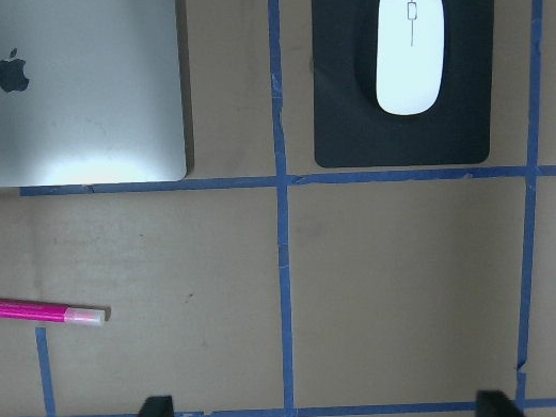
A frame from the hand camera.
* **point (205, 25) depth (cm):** 45.6
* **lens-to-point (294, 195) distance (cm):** 47.7
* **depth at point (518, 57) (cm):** 45.8
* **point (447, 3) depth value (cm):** 45.2
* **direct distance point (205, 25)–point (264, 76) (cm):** 6.9
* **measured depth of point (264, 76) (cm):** 46.2
